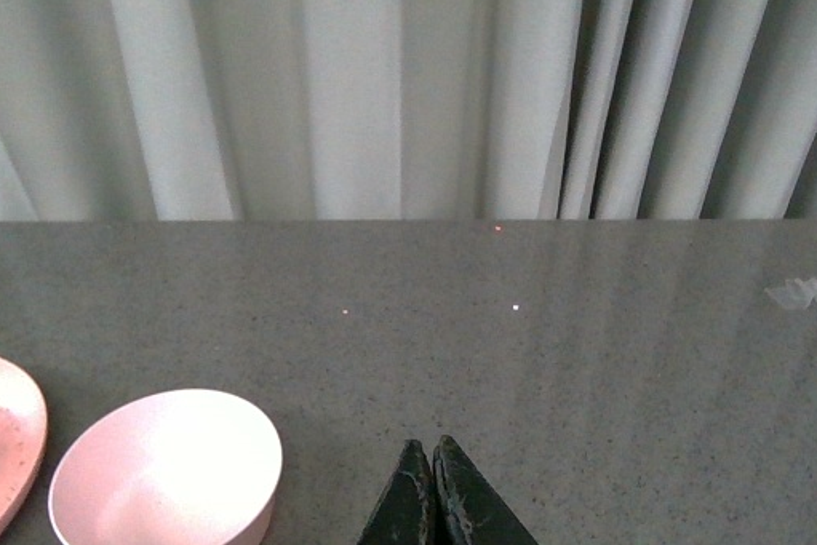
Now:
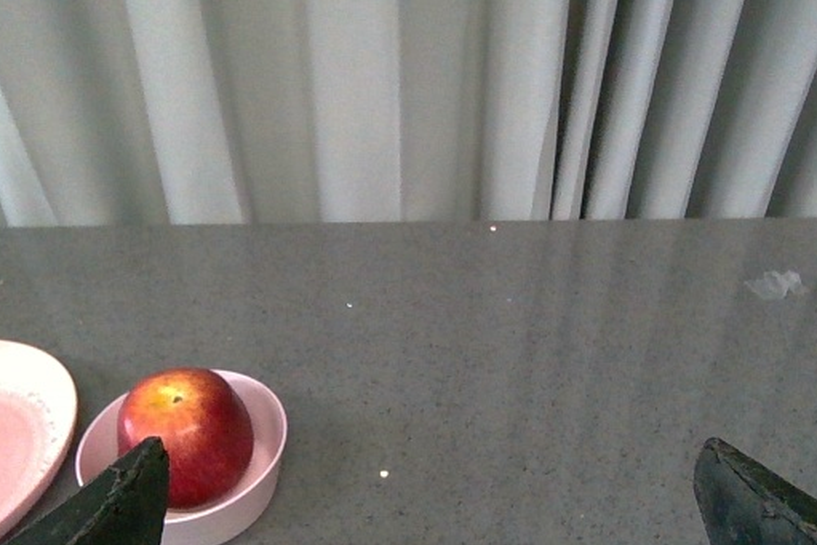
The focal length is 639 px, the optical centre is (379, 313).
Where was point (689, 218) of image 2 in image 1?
[705, 219]
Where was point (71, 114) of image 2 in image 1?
[50, 103]
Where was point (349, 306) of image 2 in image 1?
[345, 312]
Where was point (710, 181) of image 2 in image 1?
[727, 181]
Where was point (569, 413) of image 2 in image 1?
[582, 435]
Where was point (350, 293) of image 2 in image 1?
[347, 298]
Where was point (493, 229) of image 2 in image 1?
[497, 229]
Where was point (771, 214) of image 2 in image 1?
[791, 216]
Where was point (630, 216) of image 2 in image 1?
[643, 216]
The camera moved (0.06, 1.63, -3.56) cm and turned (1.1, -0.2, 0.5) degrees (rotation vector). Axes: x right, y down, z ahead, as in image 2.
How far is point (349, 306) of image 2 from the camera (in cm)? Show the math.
In image 1: (345, 312)
Lens distortion: small
Corrected for the turn = (345, 312) rotated by (-1.1, 0.2, -0.5) degrees = (347, 325)
Shift in y = 325 - 306 = 19 px
Pixels from centre = 325 - 313 = 12 px
Depth = (focal length * move down - pixels from centre * move ahead) / shift = (639 * 1.63 - 12 * (-3.56)) / 19 = (1041.57 - (-42.72)) / 19 = 1084.29 / 19 = 57.1 cm
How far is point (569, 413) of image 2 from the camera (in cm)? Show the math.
In image 1: (582, 435)
Lens distortion: small
Corrected for the turn = (582, 435) rotated by (-1.1, 0.2, -0.5) degrees = (586, 446)
Shift in y = 446 - 413 = 33 px
Pixels from centre = 446 - 313 = 133 px
Depth = (focal length * move down - pixels from centre * move ahead) / shift = (639 * 1.63 - 133 * (-3.56)) / 33 = (1041.57 - (-473.48)) / 33 = 1515.05 / 33 = 45.9 cm
